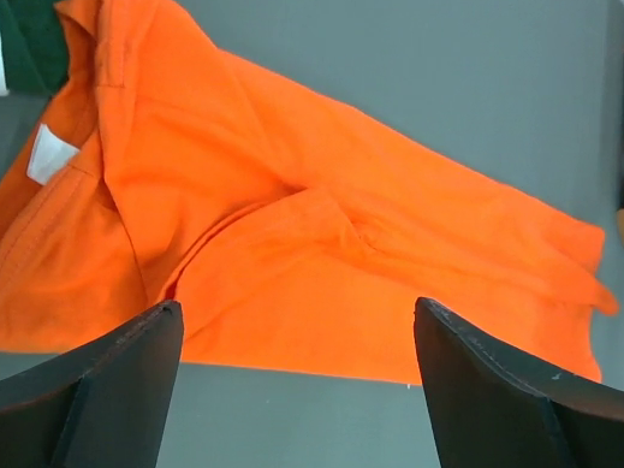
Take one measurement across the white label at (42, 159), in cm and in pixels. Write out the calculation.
Real size ≈ 2.5 cm
Endpoints: (30, 178), (59, 137)
Size in the image = sqrt((59 - 30)^2 + (178 - 137)^2) = 50 px
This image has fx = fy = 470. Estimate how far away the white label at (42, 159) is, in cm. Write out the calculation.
Depth = focal length * real size / size in the image = 470 * 2.5 / 50 = 23.5 cm
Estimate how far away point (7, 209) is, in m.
0.229
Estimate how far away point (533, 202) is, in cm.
49.3
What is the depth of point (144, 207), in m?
0.253
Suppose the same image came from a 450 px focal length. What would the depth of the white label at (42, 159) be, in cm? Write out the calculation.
Depth = focal length * real size / size in the image = 450 * 2.5 / 50 = 22.5 cm
